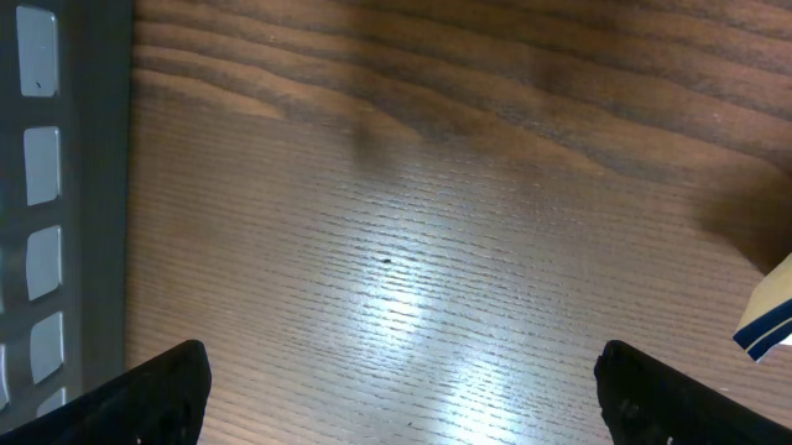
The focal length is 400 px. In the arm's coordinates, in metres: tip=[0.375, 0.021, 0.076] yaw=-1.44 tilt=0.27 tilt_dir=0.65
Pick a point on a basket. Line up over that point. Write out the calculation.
Basket: pixel (51, 186)
Spot straight below the gripper: (423, 257)
Offset right in the image ≈ -0.129 m
Offset up in the image ≈ 0.035 m
Image right, in the arm's axes = (cos(yaw), sin(yaw)) = (cos(-1.44), sin(-1.44)) = (0.130, -0.991)
Image up, in the arm's axes = (-sin(yaw), cos(yaw)) = (0.991, 0.130)
Move = offset right × image right + offset up × image up = -0.129 × (0.130, -0.991) + 0.035 × (0.991, 0.130) = (0.018, 0.132) m
Target = tip + move = (0.375, 0.021) + (0.018, 0.132) = (0.393, 0.153) m
Distance to move = √(0.018² + 0.132²) = 0.133 m
Lined up before the move (within 0.02 m)? 0.133 ≥ 0.02, so no
